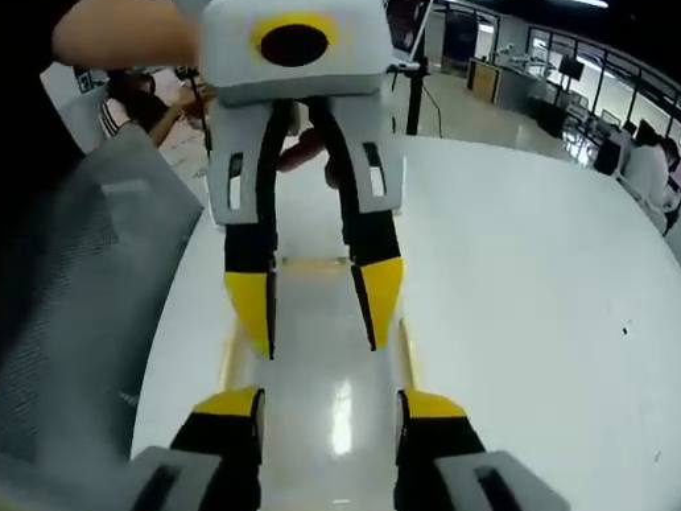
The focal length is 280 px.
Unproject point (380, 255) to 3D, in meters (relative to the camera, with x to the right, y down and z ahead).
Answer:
(0.019, 0.000, 0.133)

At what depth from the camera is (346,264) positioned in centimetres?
30.1

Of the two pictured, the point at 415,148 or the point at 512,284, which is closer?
the point at 512,284

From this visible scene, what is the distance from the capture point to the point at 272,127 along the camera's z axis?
125mm

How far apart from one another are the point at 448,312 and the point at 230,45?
0.272 m

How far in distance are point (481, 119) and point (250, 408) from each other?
146.31 inches

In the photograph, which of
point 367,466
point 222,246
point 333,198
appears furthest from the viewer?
point 333,198

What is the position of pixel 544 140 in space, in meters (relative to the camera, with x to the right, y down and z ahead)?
(2.702, -1.499, 2.693)

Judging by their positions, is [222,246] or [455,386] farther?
[222,246]

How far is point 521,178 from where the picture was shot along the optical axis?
1.521ft

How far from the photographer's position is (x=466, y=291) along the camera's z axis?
0.277 m

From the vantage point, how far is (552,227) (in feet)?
1.186

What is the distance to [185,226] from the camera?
340 mm

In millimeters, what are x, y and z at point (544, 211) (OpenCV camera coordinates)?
(361, -77, 390)

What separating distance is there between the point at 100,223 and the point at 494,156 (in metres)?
0.701

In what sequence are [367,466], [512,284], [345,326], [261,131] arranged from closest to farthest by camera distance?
[261,131] → [367,466] → [345,326] → [512,284]

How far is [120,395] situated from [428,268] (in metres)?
0.359

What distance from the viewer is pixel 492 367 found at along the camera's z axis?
0.711 feet

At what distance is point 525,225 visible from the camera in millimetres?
360

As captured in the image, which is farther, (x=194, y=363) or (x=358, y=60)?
(x=194, y=363)

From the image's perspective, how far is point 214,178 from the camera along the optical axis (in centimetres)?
12.2

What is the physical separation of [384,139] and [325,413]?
0.646ft

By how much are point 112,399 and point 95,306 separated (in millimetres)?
97
